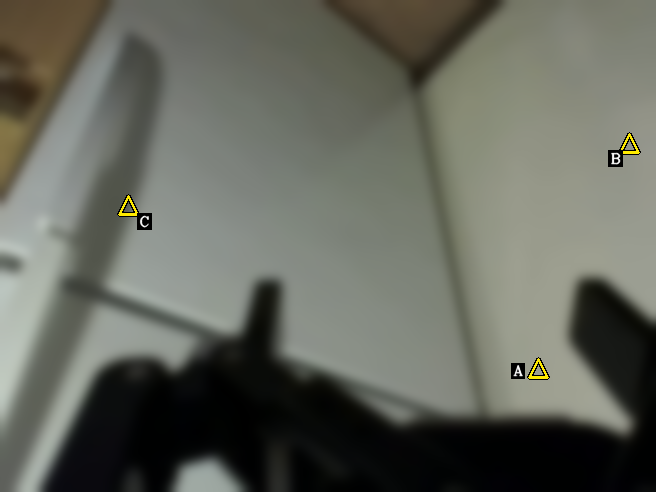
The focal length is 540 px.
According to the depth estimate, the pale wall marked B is 97 cm from the camera.
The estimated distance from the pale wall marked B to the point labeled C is 86 cm.
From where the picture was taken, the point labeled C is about 66 cm away.
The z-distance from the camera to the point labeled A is 93 cm.
